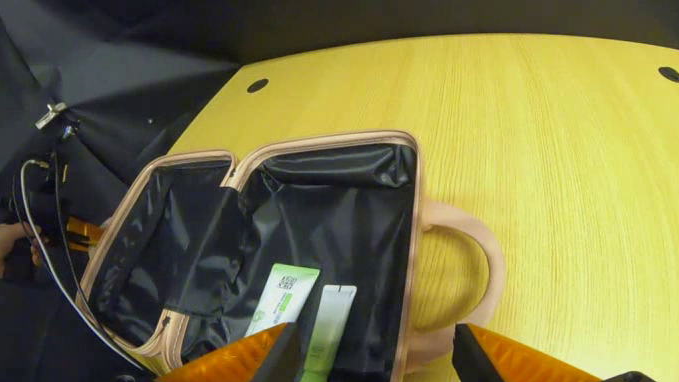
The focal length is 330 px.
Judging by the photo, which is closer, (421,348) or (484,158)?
(421,348)

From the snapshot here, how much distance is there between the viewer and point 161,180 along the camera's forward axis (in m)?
0.43

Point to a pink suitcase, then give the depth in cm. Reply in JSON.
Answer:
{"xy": [414, 224], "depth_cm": 24.1}

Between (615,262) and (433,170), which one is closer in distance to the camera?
(615,262)

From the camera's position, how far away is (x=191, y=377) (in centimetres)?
9.0

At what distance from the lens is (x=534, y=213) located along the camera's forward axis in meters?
0.28

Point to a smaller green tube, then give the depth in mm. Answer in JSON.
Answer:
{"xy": [329, 334], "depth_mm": 261}

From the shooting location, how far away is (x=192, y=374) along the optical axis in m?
0.09

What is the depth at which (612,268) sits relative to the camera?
213 mm

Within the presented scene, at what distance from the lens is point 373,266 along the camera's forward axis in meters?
0.29

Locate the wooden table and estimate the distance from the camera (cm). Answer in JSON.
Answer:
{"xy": [606, 204], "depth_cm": 25.2}

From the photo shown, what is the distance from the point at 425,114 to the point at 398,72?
14.7 cm

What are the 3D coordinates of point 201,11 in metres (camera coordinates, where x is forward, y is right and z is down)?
(0.532, -0.303, -0.427)

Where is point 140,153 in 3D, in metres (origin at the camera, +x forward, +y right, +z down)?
(0.746, -0.545, -0.115)

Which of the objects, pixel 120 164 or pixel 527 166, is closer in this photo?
pixel 527 166

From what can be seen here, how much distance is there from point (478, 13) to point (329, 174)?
463 millimetres

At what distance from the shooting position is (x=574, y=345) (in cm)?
19.0

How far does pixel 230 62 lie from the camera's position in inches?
27.92

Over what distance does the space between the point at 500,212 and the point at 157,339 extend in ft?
1.21

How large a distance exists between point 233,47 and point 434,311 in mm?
719
